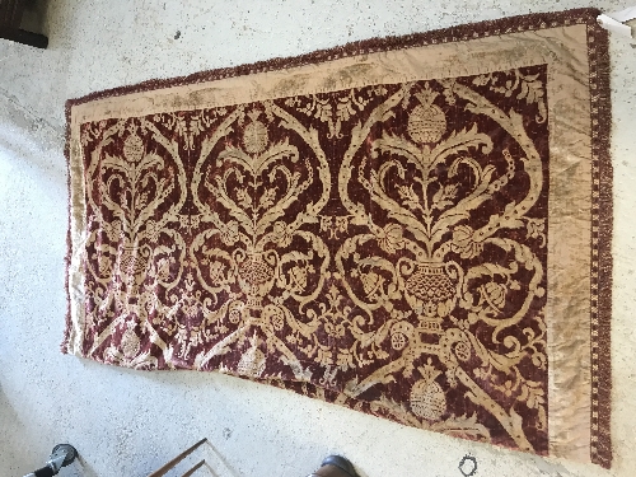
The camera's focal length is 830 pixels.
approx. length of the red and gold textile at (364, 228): 5.7 ft.
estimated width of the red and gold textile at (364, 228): 3.9 ft.
